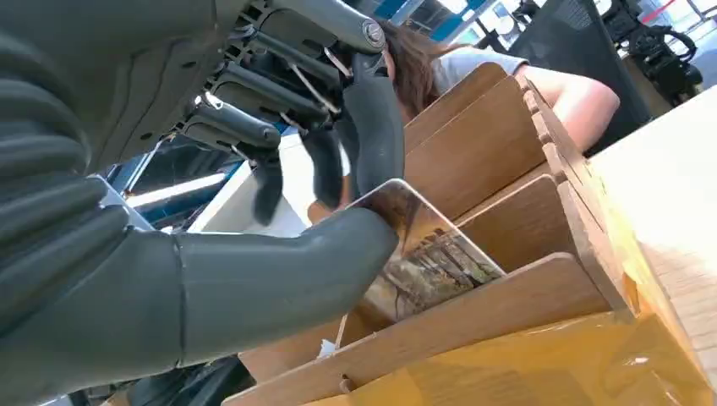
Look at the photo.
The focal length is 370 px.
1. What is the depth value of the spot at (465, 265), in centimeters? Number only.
10.3
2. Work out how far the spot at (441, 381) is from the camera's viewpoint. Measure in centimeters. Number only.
12.0
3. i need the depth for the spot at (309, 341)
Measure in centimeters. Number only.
19.1
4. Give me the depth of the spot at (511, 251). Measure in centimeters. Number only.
13.0
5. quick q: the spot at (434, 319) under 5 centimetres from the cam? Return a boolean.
false
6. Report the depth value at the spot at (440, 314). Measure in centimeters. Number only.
11.0
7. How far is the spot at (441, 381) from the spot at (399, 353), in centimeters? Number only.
1.6
